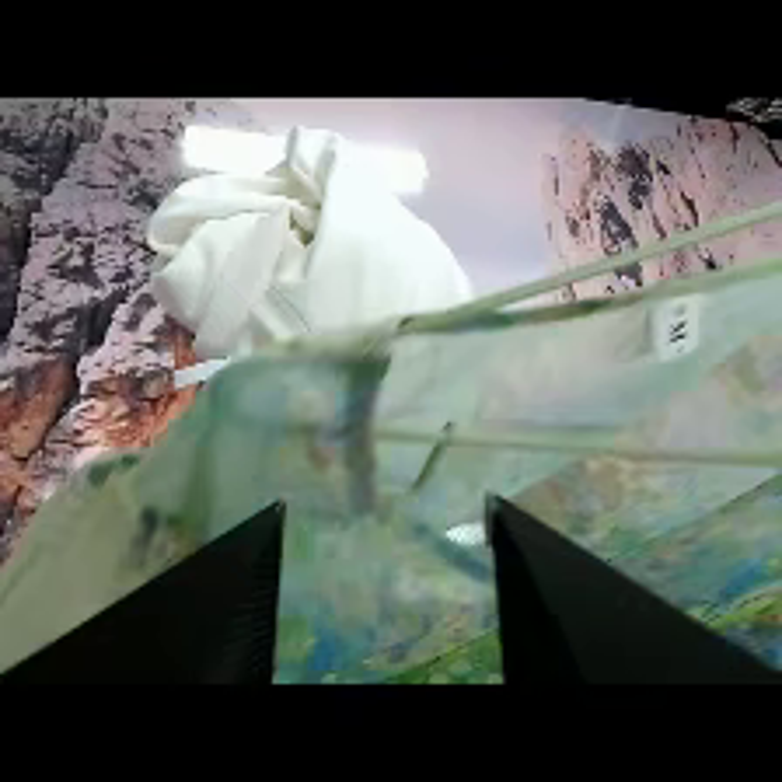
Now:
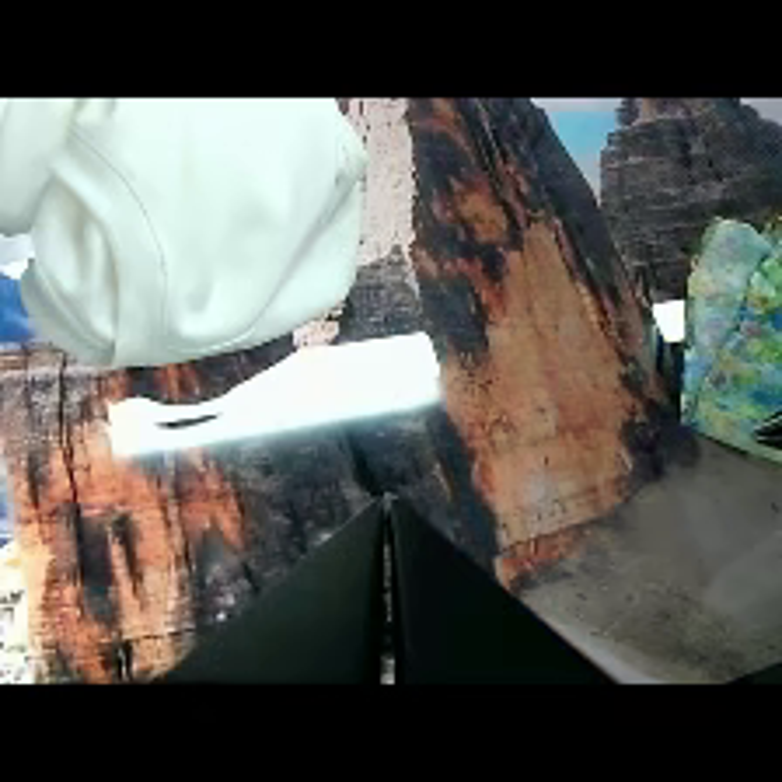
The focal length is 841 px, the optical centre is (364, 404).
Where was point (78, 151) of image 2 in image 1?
[275, 303]
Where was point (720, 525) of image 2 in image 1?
out of view
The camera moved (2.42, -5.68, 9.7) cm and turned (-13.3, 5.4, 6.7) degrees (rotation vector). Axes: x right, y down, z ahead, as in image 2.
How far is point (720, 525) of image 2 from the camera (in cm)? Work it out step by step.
Match in image 1: out of view, so can't triangulate
Depth by eye ~ 59.4 cm
